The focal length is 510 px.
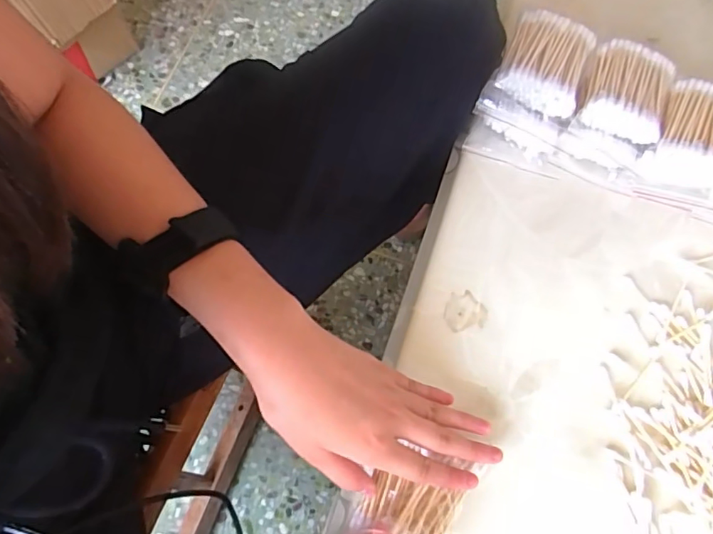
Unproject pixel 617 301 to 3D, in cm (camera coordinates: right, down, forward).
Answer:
(19.6, 2.6, 38.4)

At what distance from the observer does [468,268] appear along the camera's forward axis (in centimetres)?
38.7

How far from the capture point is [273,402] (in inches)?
11.12

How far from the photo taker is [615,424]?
35.7 centimetres

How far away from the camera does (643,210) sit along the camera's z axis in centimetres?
40.4

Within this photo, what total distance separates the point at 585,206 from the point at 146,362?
37.6 centimetres

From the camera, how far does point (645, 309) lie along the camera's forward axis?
38.3 centimetres

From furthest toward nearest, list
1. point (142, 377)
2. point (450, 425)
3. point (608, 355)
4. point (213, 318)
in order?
point (142, 377) → point (608, 355) → point (450, 425) → point (213, 318)

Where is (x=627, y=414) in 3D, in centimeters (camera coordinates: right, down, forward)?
(18.9, 10.3, 35.9)

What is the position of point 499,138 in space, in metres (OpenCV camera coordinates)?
(0.116, -0.104, 0.412)

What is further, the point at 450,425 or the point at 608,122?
the point at 608,122

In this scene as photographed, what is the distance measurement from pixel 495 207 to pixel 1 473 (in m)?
0.353

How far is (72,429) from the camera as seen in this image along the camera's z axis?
0.966ft

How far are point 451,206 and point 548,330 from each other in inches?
4.60

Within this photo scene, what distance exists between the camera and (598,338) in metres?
0.374

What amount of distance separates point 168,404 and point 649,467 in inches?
14.55

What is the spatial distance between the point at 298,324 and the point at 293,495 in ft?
1.706

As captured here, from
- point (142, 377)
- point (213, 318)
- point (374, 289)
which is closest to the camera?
point (213, 318)

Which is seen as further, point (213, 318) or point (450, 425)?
point (450, 425)

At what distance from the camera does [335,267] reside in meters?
0.477

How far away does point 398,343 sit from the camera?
37.6cm

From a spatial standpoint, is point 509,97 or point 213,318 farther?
point 509,97

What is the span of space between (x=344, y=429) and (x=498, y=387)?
13.1cm
